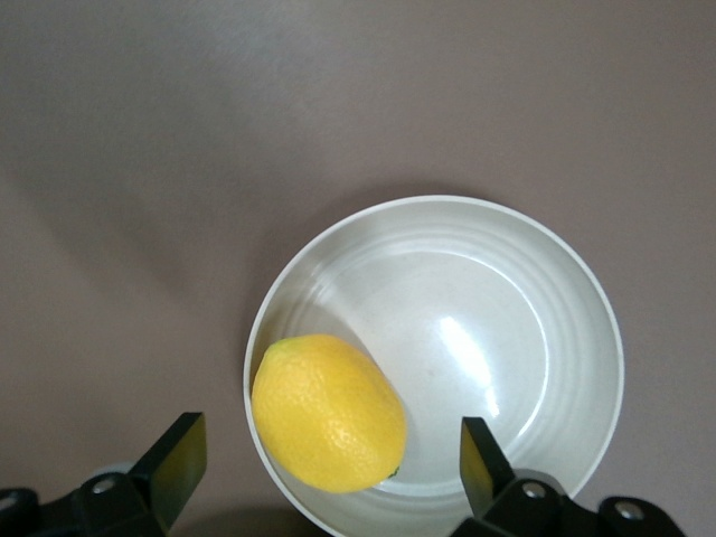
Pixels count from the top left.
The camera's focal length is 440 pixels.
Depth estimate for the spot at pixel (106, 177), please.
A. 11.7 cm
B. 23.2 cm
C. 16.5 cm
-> B. 23.2 cm
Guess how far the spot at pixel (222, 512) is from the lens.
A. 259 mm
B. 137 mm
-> A. 259 mm
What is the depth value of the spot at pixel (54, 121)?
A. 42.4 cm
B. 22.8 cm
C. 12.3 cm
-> B. 22.8 cm
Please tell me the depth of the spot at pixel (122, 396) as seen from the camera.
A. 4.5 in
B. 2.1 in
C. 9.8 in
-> C. 9.8 in
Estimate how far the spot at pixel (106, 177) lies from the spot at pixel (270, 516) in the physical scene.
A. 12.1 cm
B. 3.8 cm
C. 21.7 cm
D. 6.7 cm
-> C. 21.7 cm
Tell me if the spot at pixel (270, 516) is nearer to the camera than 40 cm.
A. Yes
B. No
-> A. Yes
